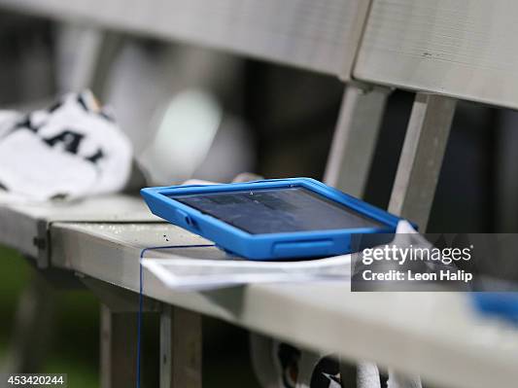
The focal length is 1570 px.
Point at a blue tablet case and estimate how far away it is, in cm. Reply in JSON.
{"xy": [265, 240], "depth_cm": 182.0}
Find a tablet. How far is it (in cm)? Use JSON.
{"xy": [271, 217], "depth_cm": 190.3}
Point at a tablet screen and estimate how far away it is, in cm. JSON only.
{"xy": [278, 211], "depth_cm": 193.0}
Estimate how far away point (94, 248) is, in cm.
216.2
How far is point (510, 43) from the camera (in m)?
2.14
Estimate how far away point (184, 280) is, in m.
1.75
